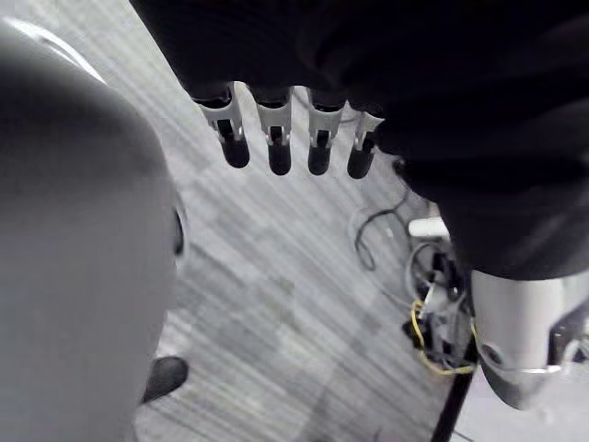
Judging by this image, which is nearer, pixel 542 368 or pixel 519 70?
pixel 519 70

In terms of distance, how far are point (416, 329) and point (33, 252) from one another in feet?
3.075

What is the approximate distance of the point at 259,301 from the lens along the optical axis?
2.142 ft

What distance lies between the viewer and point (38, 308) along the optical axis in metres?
0.123

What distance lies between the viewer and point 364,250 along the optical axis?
83.7 cm

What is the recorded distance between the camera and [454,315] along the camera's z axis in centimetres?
96.4

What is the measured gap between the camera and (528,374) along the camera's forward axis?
95mm

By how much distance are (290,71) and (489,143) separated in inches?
1.95

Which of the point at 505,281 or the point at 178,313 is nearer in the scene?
the point at 505,281

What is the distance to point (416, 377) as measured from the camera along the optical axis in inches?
36.24

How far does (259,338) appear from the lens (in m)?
0.649

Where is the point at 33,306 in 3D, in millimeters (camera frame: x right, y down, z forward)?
(-118, 34, 121)

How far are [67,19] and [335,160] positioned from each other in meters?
0.625

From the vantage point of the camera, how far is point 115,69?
52.2 centimetres

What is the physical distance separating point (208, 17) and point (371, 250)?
830mm

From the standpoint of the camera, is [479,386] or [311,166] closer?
[311,166]

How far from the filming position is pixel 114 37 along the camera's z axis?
52.4 centimetres

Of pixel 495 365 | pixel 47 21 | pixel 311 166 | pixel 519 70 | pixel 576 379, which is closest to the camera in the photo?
pixel 519 70

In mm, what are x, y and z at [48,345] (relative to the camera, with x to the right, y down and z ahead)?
(-116, 53, 126)

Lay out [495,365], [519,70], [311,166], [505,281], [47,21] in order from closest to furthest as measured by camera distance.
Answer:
[519,70], [505,281], [495,365], [311,166], [47,21]

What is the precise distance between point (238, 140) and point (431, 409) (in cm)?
114.3

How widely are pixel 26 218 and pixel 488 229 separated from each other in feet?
0.579

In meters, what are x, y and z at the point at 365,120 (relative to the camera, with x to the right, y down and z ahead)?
(0.027, -0.048, 0.122)
